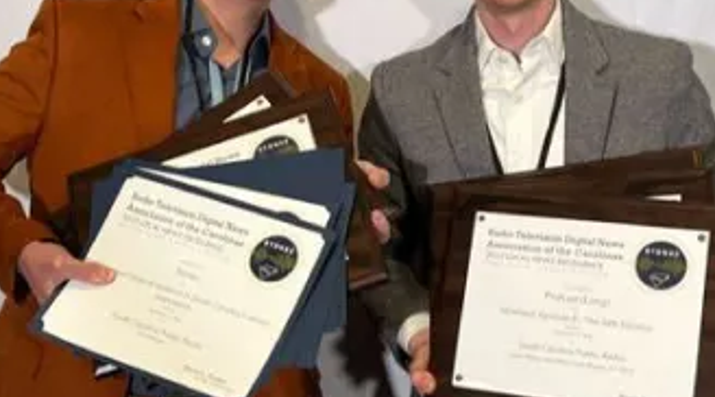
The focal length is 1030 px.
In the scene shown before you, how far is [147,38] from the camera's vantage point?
55.4 inches

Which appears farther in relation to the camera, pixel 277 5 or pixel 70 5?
pixel 277 5

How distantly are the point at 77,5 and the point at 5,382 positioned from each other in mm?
528

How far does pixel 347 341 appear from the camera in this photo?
187cm

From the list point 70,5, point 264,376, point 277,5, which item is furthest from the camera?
point 277,5

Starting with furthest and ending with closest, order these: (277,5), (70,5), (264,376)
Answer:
(277,5), (70,5), (264,376)

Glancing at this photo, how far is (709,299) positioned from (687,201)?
0.12 meters

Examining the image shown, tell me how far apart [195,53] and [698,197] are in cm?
69

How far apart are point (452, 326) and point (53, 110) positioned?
61 cm

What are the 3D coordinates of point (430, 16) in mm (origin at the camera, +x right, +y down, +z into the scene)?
(127, -316, 1782)

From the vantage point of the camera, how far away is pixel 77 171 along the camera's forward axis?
1.35 metres

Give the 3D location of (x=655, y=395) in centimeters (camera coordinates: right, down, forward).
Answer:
(35, 23, 121)

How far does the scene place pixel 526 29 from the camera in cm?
139

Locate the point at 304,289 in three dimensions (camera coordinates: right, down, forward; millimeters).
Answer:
(-61, 104, 1189)

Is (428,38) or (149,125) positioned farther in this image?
(428,38)

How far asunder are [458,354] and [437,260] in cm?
12

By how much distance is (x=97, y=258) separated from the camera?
125 cm

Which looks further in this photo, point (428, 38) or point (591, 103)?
point (428, 38)

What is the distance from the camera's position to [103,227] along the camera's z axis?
4.10 ft

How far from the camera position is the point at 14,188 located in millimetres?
1876

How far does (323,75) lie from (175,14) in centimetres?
24

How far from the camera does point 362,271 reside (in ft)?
4.09

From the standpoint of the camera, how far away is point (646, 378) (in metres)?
1.22
